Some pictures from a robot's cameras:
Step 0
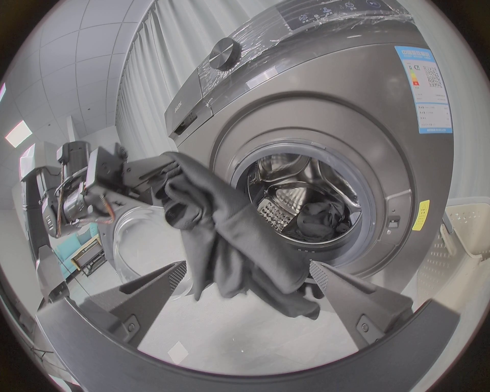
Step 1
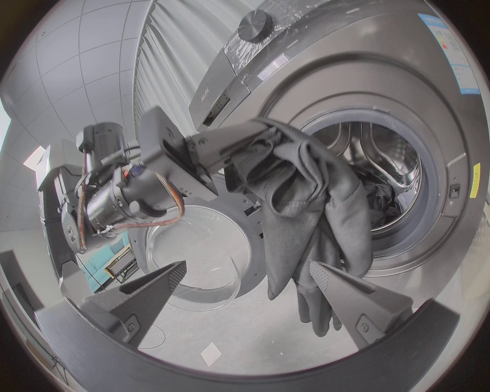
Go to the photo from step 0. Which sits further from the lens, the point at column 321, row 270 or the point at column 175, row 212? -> point at column 175, row 212
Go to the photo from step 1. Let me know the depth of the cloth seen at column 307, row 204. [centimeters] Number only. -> 10.3
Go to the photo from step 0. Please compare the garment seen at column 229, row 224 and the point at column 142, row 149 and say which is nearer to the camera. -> garment seen at column 229, row 224
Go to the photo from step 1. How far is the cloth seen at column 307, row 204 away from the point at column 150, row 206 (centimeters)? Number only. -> 13.3
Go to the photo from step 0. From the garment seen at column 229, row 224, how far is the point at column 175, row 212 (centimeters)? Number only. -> 6.1
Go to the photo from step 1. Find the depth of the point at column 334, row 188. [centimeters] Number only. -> 9.7
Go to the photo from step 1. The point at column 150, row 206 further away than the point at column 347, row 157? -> no
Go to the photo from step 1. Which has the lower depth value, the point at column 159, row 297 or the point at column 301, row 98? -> point at column 159, row 297
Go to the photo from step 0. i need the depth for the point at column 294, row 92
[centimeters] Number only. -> 14.6
